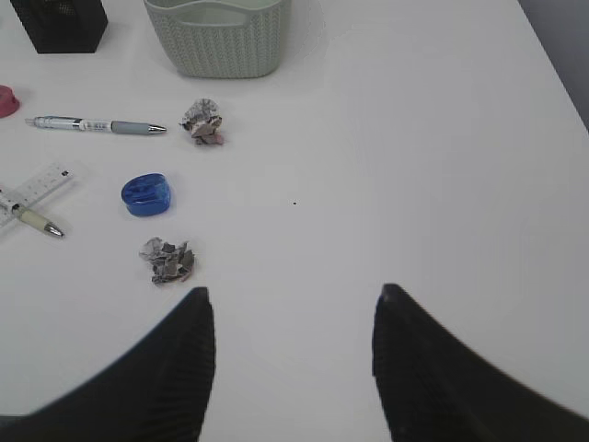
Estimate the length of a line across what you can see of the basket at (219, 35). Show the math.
Actual size ≈ 13.4 cm
Edge pixels: (158, 39), (283, 39)
Size in pixels = 283 - 158 = 125 px
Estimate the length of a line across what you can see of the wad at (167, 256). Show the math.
Actual size ≈ 3.8 cm
Edge pixels: (158, 238), (178, 279)
Size in pixels = √((178 - 158)² + (279 - 238)²) = 46 px
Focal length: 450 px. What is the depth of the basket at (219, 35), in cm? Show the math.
Depth = focal length · actual size / size in pixels = 450 · 13.4 / 125 = 48.2 cm
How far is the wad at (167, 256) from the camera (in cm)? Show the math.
Depth = focal length · actual size / size in pixels = 450 · 3.8 / 46 = 37.2 cm
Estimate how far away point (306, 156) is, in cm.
45.7
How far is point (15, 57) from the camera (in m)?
0.561
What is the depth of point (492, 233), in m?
0.399
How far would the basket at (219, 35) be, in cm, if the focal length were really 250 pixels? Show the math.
Depth = focal length · actual size / size in pixels = 250 · 13.4 / 125 = 26.8 cm
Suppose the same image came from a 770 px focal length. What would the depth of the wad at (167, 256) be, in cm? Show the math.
Depth = focal length · actual size / size in pixels = 770 · 3.8 / 46 = 63.6 cm
